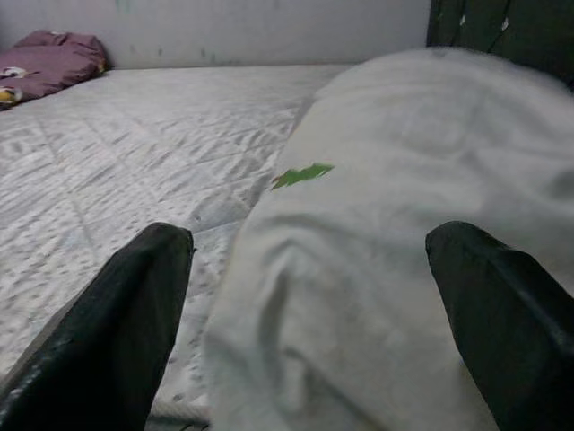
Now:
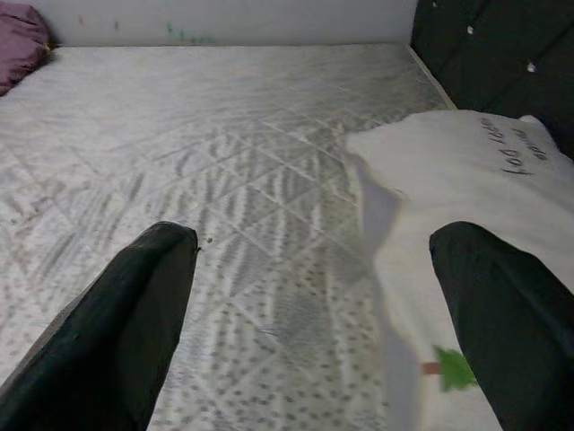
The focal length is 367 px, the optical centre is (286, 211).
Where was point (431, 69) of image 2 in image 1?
hidden
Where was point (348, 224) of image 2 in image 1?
hidden
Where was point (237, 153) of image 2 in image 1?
[222, 122]
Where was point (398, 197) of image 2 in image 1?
[325, 100]
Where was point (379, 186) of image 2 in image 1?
[317, 102]
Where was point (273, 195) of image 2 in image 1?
[241, 145]
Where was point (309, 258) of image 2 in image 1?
[252, 183]
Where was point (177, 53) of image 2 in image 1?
[205, 71]
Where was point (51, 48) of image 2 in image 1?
[105, 70]
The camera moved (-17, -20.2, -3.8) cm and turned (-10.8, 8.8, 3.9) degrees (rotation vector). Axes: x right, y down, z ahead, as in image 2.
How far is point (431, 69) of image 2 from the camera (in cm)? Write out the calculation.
Match in image 1: hidden, so can't triangulate
Depth: about 101.2 cm
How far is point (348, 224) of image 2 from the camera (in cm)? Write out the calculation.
Match in image 1: hidden, so can't triangulate
Depth: about 59.4 cm
